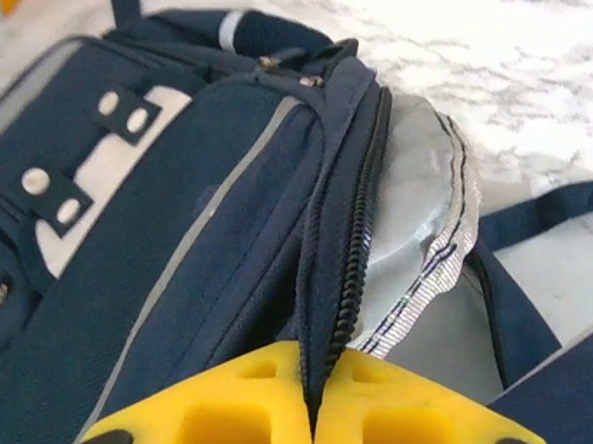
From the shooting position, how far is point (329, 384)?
0.254 feet

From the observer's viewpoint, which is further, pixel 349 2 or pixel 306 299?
pixel 349 2

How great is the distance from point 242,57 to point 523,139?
192mm

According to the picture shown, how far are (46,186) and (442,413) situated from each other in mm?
312

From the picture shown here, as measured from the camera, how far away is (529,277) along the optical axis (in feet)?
1.096

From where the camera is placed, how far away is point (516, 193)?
0.354 metres

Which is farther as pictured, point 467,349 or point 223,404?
point 467,349

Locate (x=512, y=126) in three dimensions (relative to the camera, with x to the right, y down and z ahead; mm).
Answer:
(145, -65, 371)

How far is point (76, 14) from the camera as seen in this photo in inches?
19.06

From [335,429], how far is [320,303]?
0.94 inches

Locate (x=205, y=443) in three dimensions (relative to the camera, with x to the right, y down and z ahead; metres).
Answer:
(-0.012, 0.029, 0.074)

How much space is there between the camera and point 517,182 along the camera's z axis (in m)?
0.357

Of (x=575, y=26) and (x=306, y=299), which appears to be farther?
(x=575, y=26)

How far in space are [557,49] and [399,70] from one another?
11.2 centimetres

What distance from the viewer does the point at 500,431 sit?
0.215 feet

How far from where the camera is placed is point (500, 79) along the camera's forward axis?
0.385 m

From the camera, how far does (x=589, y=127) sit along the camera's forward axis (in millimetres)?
360
